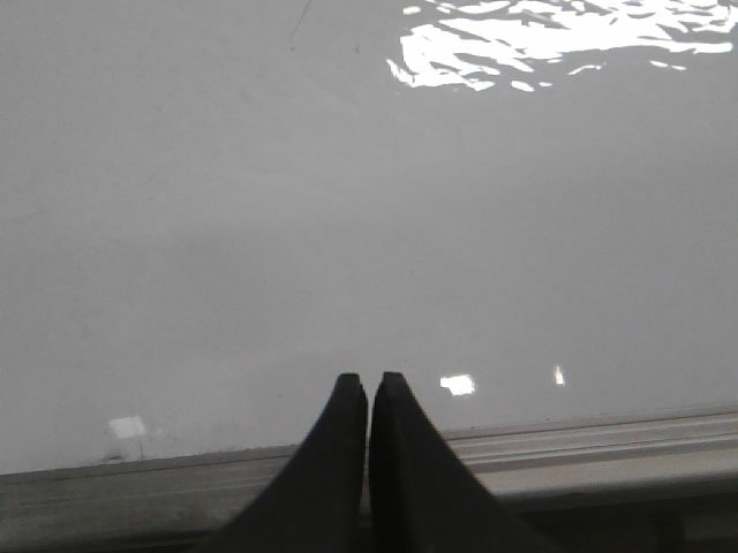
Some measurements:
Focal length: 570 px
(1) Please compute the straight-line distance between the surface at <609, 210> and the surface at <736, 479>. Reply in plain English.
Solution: The estimated distance from the surface at <736, 479> to the surface at <609, 210> is 2.9 in.
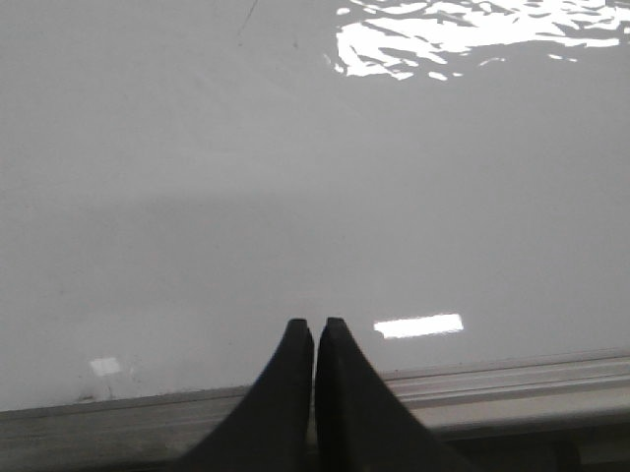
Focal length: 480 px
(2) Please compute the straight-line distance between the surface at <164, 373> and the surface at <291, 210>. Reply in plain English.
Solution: The estimated distance from the surface at <291, 210> to the surface at <164, 373> is 2.6 in.
